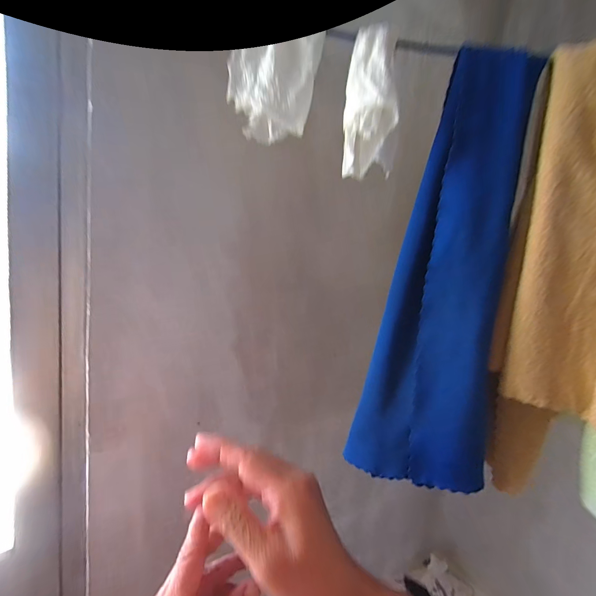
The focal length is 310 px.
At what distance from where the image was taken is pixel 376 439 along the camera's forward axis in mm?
319

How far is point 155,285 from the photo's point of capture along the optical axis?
14.70 inches

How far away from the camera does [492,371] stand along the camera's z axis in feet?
0.970

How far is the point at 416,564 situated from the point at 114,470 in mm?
825

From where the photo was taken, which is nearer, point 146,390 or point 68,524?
point 146,390

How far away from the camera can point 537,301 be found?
0.872 ft

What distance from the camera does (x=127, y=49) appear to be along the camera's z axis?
313 millimetres

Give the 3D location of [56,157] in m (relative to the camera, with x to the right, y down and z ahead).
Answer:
(-0.298, -0.174, 0.388)

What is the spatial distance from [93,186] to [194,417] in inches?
12.11

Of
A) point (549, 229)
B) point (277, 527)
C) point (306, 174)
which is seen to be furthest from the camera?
point (306, 174)

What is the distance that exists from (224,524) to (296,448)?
0.342 meters

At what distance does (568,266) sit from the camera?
0.860ft

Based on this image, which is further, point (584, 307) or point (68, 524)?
point (68, 524)

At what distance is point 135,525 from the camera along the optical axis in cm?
41.8

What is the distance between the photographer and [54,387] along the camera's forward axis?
0.427m

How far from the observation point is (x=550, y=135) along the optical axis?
259mm

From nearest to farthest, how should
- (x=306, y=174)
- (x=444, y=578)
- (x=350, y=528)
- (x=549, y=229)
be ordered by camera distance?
(x=549, y=229) → (x=306, y=174) → (x=350, y=528) → (x=444, y=578)

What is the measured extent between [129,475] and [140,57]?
19.03 inches

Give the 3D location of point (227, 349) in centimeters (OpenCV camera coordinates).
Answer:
(-9.8, 7.2, 43.8)

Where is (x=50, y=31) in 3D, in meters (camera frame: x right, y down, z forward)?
(-0.284, -0.306, 0.360)

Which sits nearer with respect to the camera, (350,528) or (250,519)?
(250,519)

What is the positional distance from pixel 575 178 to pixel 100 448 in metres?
0.546

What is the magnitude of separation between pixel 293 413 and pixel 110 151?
44.1 cm
